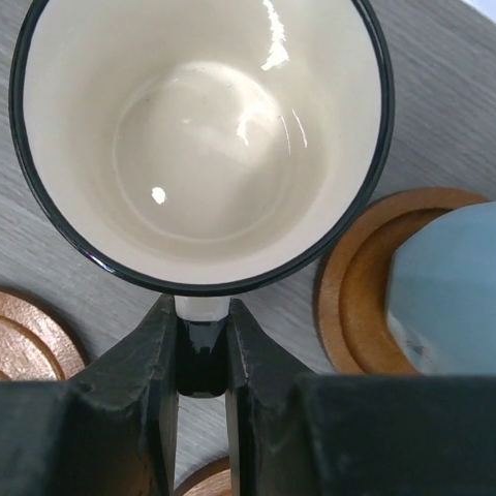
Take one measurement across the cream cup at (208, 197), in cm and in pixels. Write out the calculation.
Physical size: about 7.4 cm
Edge pixels: (36, 197), (368, 197)
Size in the image = 368 - 36 = 332 px
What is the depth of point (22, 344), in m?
0.203
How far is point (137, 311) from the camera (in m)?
0.214
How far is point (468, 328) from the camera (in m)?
0.127
